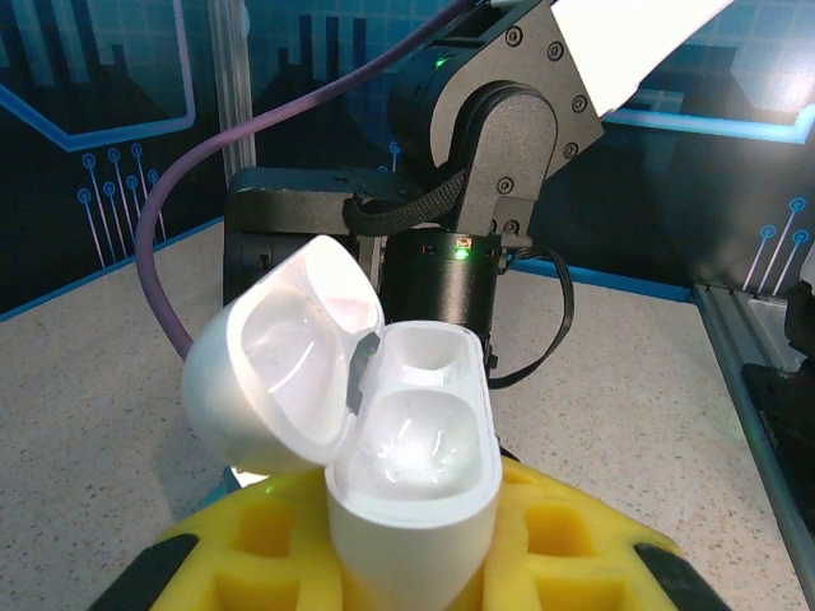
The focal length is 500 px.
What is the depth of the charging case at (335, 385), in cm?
5.9
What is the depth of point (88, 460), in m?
0.352
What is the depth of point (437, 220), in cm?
19.8
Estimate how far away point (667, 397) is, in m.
0.456
